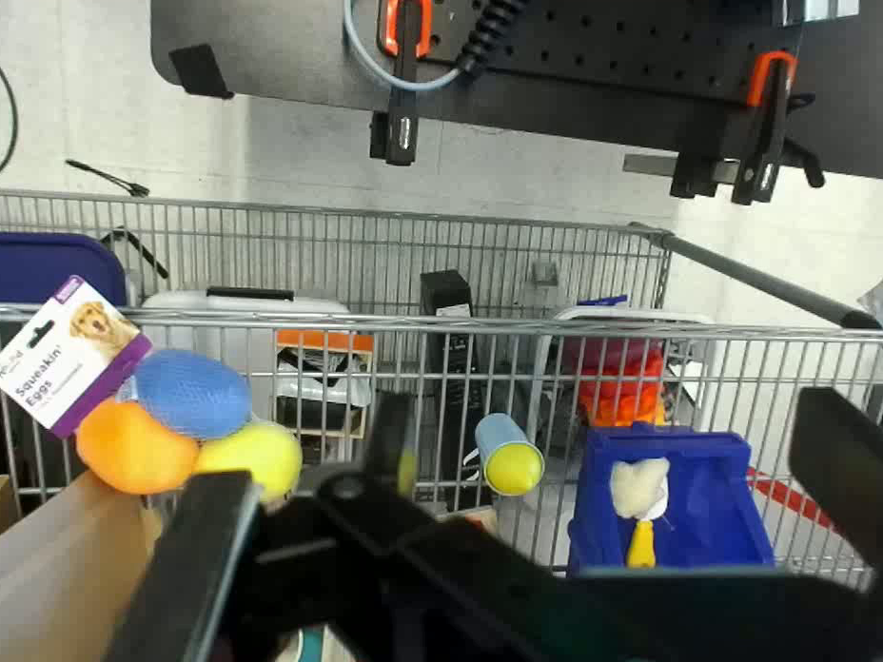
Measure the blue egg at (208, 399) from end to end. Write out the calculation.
Physical size ≈ 8.5 cm
Endpoints: (134, 376), (250, 413)
Size in the image = √((250 - 134)² + (413 - 376)²) = 122 px
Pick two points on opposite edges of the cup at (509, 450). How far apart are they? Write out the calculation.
Physical size ≈ 4.4 cm
Endpoints: (484, 473), (526, 437)
Size in the image = √((526 - 484)² + (473 - 437)²) = 55 px
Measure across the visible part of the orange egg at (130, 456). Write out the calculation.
Physical size ≈ 5.7 cm
Endpoints: (112, 485), (154, 419)
Size in the image = √((154 - 112)² + (485 - 419)²) = 78 px
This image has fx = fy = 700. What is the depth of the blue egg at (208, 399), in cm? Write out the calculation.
Distance from the camera = focal length · physical size / size in the image = 700 · 8.5 / 122 = 48.8 cm
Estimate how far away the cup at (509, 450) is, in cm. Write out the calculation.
Distance from the camera = focal length · physical size / size in the image = 700 · 4.4 / 55 = 56.0 cm
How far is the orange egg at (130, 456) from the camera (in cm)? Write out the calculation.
Distance from the camera = focal length · physical size / size in the image = 700 · 5.7 / 78 = 51.2 cm
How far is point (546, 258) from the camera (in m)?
1.30
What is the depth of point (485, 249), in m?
1.28
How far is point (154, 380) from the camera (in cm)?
49.8
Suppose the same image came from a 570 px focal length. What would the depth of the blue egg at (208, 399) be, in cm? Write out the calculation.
Distance from the camera = focal length · physical size / size in the image = 570 · 8.5 / 122 = 39.7 cm
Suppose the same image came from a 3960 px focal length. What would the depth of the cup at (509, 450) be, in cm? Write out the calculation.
Distance from the camera = focal length · physical size / size in the image = 3960 · 4.4 / 55 = 316.8 cm
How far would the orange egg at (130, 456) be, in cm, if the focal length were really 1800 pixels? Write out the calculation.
Distance from the camera = focal length · physical size / size in the image = 1800 · 5.7 / 78 = 131.5 cm
